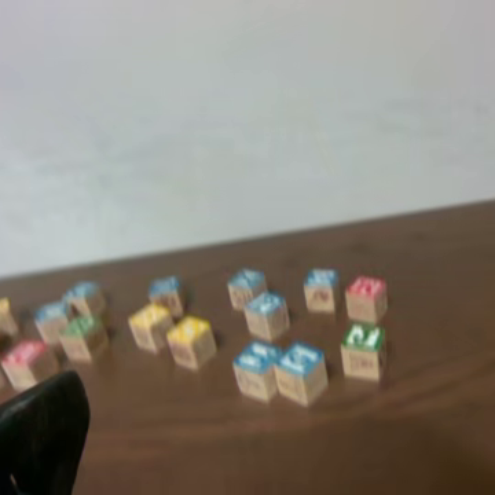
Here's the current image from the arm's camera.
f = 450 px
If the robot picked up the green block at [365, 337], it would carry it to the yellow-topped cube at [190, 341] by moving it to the left in the frame.
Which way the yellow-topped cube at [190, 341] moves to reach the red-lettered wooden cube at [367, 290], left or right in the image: right.
